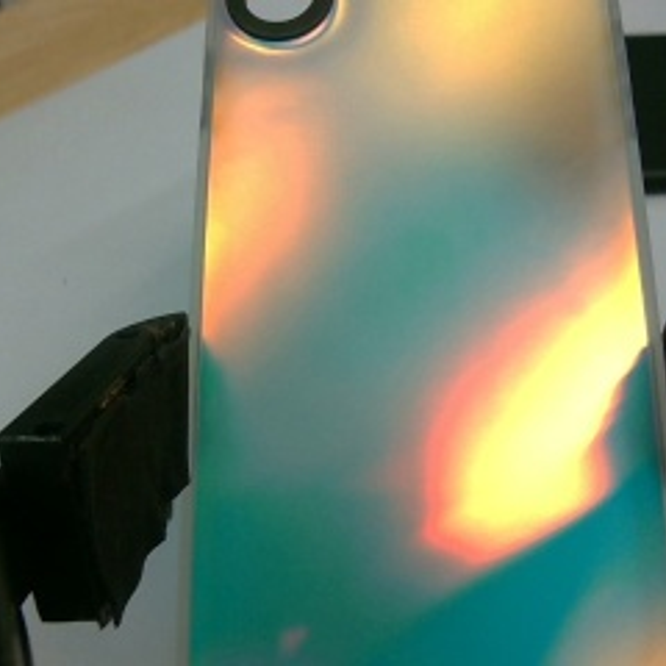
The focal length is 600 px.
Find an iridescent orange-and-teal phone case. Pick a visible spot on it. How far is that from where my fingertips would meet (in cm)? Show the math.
Where the fingertips would meet: at (417, 373), depth ≈ 11.4 cm
Iridescent orange-and-teal phone case: at (417, 345), depth ≈ 8.8 cm
Forward = object depth − fingertip depth = 8.8 − 11.4 = -2.6 cm
Right of the fingertips ≈ -0.2 cm
Down from the fingertips ≈ -0.6 cm
Distance = √(forward² + right² + down²) = √((-2.6)² + (-0.2)² + (-0.6)²) = 2.7 cm
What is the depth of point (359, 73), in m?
0.096
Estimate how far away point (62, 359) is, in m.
0.200
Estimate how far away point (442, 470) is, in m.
0.085
